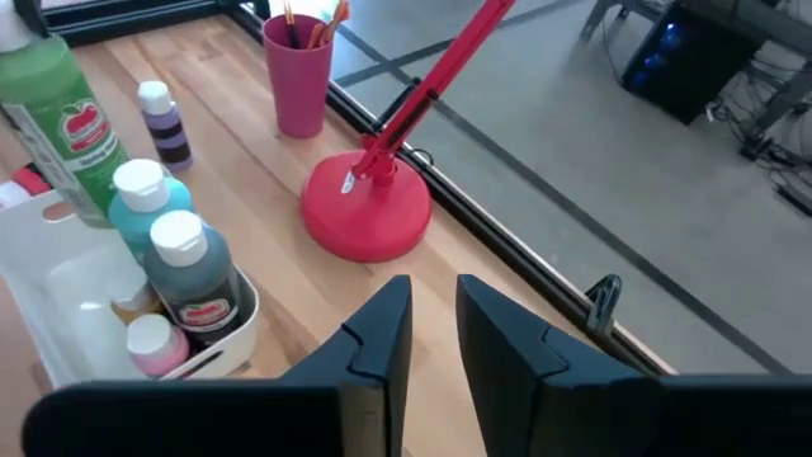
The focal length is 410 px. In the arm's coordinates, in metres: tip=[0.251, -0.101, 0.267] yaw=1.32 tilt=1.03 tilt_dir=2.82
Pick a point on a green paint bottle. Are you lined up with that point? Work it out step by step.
Green paint bottle: at (55, 116)
Spot straight below the gripper: below the image
Offset right in the image ~ -0.206 m
Offset up in the image ~ 0.142 m
Image right, in the arm's axes = (cos(yaw), sin(yaw)) = (cos(1.32), sin(1.32)) = (0.248, 0.969)
Image up, in the arm's axes = (-sin(yaw), cos(yaw)) = (-0.969, 0.248)
Move = offset right * image right + offset up * image up = -0.206 * (0.248, 0.969) + 0.142 * (-0.969, 0.248) = (-0.189, -0.164) m
Goal = tip + move = (0.251, -0.101) + (-0.189, -0.164) = (0.062, -0.265) m
Distance to move = sqrt((-0.189)**2 + (-0.164)**2) = 0.250 m
Lined up (within 0.02 m)? 0.250 >= 0.02, so no
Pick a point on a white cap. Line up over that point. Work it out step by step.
White cap: at (175, 232)
Spot straight below the gripper: below the image
Offset right in the image ~ -0.130 m
Offset up in the image ~ 0.088 m
Image right, in the arm's axes = (cos(yaw), sin(yaw)) = (cos(1.32), sin(1.32)) = (0.248, 0.969)
Image up, in the arm's axes = (-sin(yaw), cos(yaw)) = (-0.969, 0.248)
Move = offset right * image right + offset up * image up = -0.130 * (0.248, 0.969) + 0.088 * (-0.969, 0.248) = (-0.118, -0.104) m
Goal = tip + move = (0.251, -0.101) + (-0.118, -0.104) = (0.133, -0.205) m
Distance to move = sqrt((-0.118)**2 + (-0.104)**2) = 0.157 m
Already lined up (within 0.02 m)? 0.157 >= 0.02, so no
